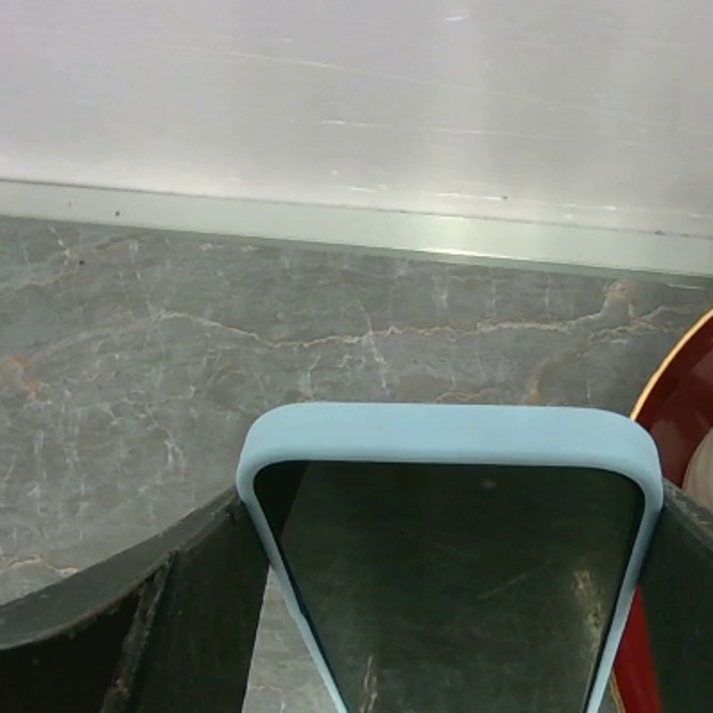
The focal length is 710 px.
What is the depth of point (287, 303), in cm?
34.2
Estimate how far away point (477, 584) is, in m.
0.14
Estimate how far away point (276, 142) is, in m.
0.33
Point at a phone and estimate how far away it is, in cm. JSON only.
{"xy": [455, 547], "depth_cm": 13.1}
